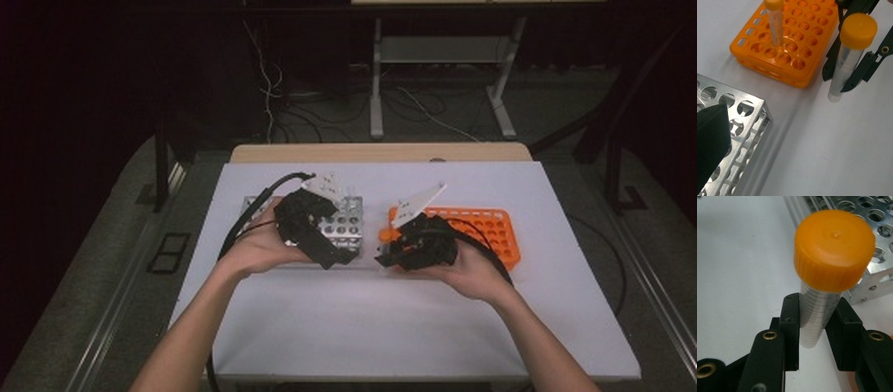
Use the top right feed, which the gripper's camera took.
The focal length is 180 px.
Query: The orange-capped tube located at (x=849, y=57) is how far from the surface at (x=728, y=94)? Reply in plain English.
Result: The distance is about 0.139 m.
Query: The surface at (x=767, y=155) is how far from the surface at (x=778, y=131)? Reply in plain English.
Result: The distance is about 0.036 m.
Query: The surface at (x=813, y=104) is how far from the surface at (x=786, y=118)? Reply in plain English.
Result: The distance is about 0.048 m.
Query: The surface at (x=714, y=155) is how far from the surface at (x=756, y=37)? Reply in plain English.
Result: The distance is about 0.220 m.
Query: From where the camera stands, is the orange-capped tube located at (x=849, y=57) or the surface at (x=714, y=155) closer? Reply in plain English.
Result: The surface at (x=714, y=155), I think.
Query: Say the depth of the surface at (x=778, y=131). Reply in plain English.
Result: Maybe 0.257 m.
Query: How far is the surface at (x=767, y=155) from me, looking through this camera? Reply in plain English.
Result: The surface at (x=767, y=155) sits about 0.244 m away.
Query: Verify: the surface at (x=728, y=94) has smaller depth from the camera than the surface at (x=813, y=104). True or false?
Result: true
